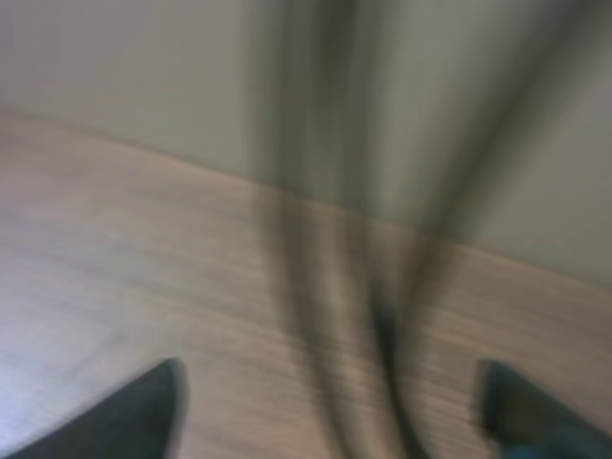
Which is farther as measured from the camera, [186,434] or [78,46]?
[78,46]

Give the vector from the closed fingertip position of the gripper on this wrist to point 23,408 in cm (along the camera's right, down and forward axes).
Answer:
(-17.3, 7.1, 16.1)

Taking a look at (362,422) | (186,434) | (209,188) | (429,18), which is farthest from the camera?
(209,188)

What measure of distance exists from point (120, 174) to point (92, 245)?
0.150 meters

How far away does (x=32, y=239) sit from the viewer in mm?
386

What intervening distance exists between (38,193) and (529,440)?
503 millimetres

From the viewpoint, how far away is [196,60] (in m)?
0.504

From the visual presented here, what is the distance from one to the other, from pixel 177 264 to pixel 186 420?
158 mm

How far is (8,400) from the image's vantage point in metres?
0.258

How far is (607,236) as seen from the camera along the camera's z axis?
43.7 cm

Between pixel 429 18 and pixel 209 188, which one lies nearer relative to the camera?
pixel 429 18

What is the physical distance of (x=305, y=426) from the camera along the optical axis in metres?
0.269

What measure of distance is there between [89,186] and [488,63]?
0.449 metres

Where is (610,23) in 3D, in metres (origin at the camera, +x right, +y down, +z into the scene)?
(0.280, -0.190, 0.357)

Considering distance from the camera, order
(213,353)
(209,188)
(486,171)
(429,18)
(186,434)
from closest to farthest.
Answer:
1. (186,434)
2. (213,353)
3. (429,18)
4. (486,171)
5. (209,188)

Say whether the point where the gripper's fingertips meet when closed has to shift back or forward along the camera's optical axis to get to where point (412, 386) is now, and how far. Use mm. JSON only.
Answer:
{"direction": "forward", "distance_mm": 213}

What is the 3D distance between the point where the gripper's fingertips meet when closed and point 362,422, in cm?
20.9

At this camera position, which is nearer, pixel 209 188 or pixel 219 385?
pixel 219 385

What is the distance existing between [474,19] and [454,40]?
26mm

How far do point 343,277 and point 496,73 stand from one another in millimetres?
260

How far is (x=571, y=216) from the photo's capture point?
17.33 inches

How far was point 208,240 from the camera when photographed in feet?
1.403

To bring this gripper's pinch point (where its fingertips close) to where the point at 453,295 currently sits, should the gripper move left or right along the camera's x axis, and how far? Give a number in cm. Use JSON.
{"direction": "right", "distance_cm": 14.4}

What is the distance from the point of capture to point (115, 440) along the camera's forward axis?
67 mm

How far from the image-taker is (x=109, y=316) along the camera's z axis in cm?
32.4

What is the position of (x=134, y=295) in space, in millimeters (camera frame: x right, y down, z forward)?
(-139, 53, 347)

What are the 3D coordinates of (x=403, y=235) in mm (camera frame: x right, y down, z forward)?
(120, 7, 497)
